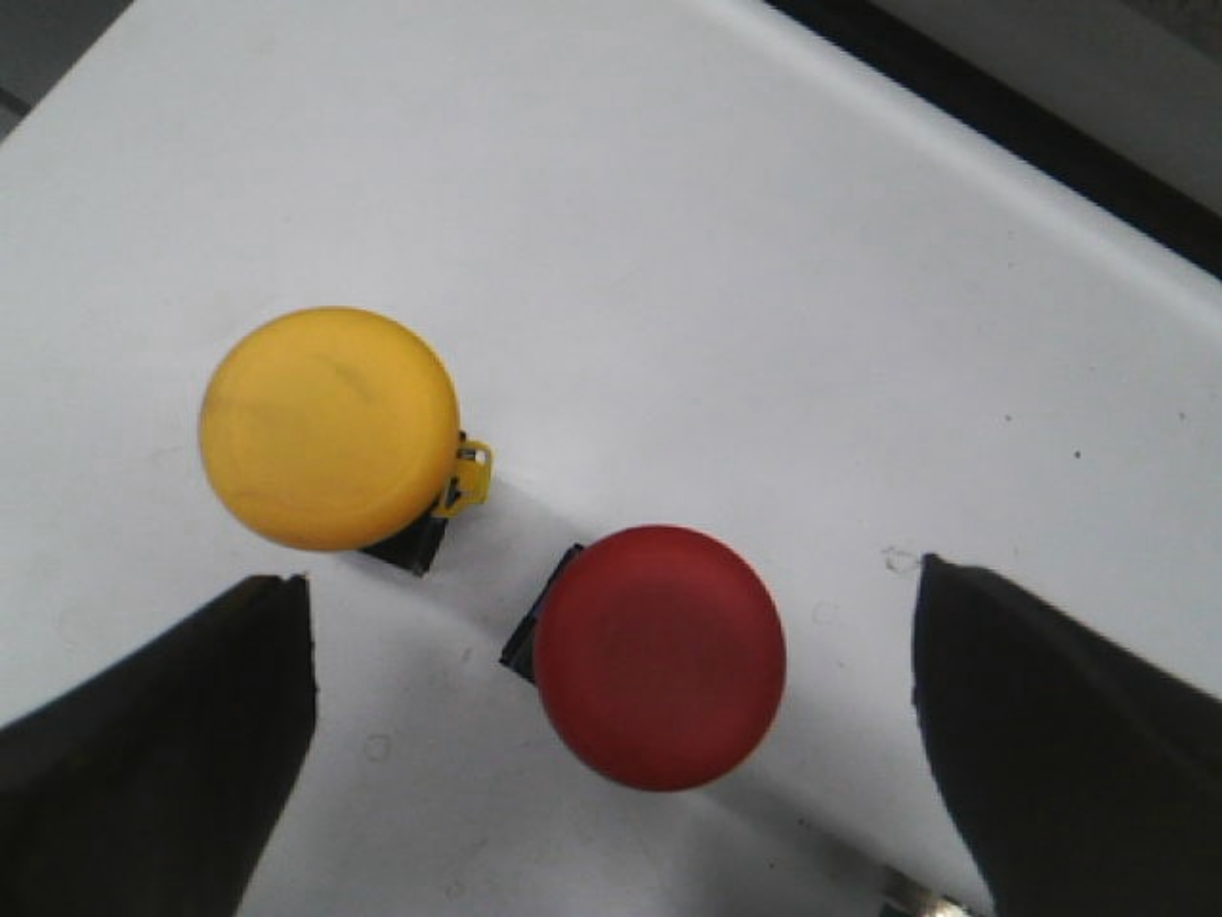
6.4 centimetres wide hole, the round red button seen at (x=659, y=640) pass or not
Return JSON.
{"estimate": true}
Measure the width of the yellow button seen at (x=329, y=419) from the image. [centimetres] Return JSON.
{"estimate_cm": 3.8}
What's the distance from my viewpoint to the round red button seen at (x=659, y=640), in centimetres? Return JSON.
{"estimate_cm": 14.0}
